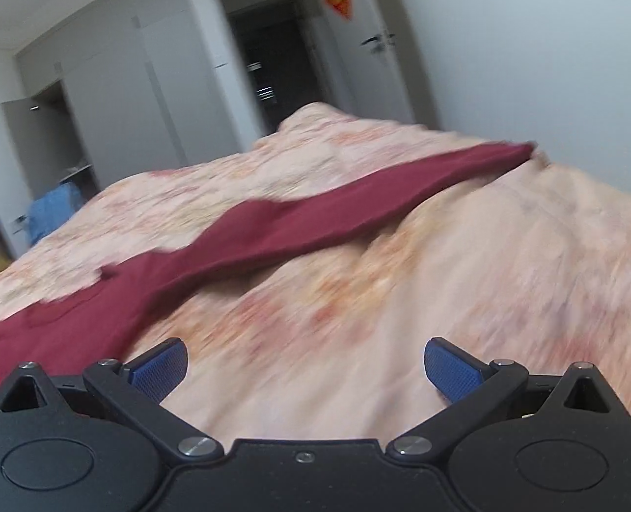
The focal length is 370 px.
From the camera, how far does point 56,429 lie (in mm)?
50

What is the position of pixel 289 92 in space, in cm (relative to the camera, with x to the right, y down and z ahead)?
(-28.8, -189.5, 396.0)

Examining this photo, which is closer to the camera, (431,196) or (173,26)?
(431,196)

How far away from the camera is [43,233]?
2.29 m

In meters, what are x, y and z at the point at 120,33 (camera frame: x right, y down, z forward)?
(-1.633, -1.873, 2.349)

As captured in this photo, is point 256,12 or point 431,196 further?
point 256,12

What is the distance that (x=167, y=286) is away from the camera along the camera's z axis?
1.058ft

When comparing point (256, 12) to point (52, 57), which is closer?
point (52, 57)

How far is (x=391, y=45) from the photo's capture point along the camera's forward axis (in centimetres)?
194.0

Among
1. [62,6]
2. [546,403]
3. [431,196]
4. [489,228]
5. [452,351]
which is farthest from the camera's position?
[62,6]

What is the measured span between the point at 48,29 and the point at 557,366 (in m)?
3.90

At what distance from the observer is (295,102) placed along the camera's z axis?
4003mm

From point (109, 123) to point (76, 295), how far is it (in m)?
2.84

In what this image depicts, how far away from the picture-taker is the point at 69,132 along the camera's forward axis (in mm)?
3058

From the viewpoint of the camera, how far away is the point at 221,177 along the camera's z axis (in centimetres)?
92.6

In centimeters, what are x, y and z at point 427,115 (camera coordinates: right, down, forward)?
(80.5, -99.4, 240.1)

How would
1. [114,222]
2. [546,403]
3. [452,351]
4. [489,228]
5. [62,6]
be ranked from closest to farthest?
[546,403] < [452,351] < [489,228] < [114,222] < [62,6]

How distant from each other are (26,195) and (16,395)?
130.67 inches

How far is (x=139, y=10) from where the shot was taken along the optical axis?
7.545 ft

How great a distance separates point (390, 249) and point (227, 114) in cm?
281.1

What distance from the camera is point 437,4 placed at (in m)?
1.71

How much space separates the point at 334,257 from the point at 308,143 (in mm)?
577

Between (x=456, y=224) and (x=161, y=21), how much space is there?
3.14 meters
